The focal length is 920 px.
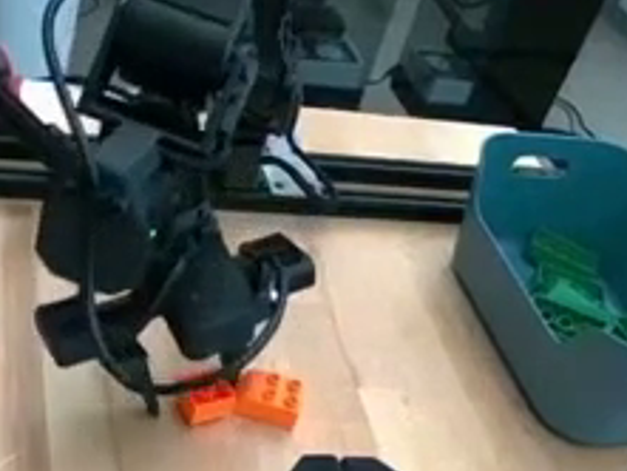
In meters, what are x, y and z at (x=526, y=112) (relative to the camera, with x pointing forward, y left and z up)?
(2.843, -0.630, 0.361)

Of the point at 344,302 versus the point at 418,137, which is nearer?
the point at 344,302

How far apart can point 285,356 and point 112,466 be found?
0.173 m

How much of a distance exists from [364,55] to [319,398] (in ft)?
7.319

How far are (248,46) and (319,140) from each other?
425 mm

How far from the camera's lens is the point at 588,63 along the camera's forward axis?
3.434 metres

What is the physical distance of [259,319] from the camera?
0.552 m

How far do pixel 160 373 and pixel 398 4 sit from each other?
2394 millimetres

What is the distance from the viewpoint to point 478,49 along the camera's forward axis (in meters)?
2.668

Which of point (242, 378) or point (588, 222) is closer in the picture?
point (242, 378)

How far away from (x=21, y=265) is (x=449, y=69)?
213.8 cm

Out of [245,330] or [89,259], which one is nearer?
[89,259]

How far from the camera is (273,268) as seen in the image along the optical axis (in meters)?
0.600

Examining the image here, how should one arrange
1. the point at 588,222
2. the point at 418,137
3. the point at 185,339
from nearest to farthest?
1. the point at 185,339
2. the point at 588,222
3. the point at 418,137

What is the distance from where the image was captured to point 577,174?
0.865 meters

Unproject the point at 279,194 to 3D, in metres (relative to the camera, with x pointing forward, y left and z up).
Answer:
(0.834, 0.032, 0.035)

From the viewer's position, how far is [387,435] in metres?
0.668

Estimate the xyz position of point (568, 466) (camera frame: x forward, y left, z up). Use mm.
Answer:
(694, -192, -176)

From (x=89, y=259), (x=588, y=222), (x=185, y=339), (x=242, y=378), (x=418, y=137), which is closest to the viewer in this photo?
(x=89, y=259)

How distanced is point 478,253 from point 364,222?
120 mm

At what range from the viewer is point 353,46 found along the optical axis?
279.4cm

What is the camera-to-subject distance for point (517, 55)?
8.903 ft

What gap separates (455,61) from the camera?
2.680 meters
